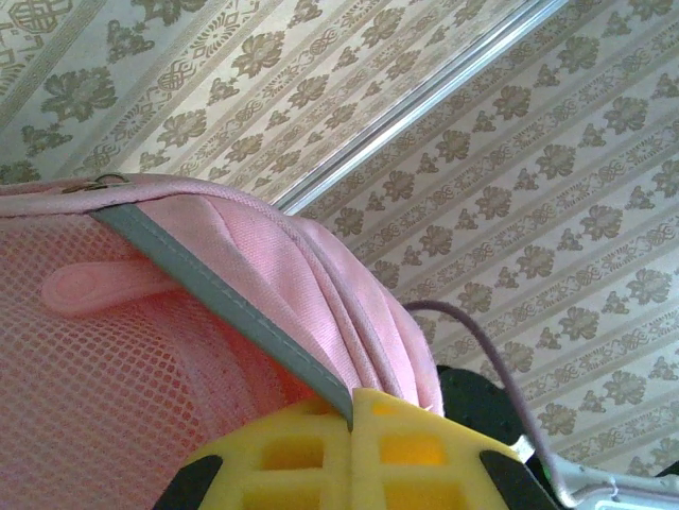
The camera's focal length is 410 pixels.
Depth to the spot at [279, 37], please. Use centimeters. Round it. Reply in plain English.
Relative to the camera, the spot at [279, 37] sits at a depth of 47 cm.
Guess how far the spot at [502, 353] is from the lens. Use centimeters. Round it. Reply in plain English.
The range from the camera to the spot at [502, 353] is 83 cm.
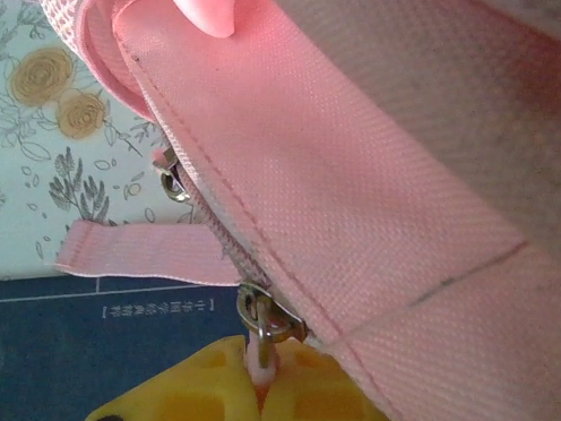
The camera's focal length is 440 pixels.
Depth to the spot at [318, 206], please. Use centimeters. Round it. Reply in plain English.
Relative to the camera, the spot at [318, 206] sits at a depth of 7 cm.
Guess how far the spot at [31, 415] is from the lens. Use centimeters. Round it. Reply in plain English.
The range from the camera to the spot at [31, 415] is 17 cm.
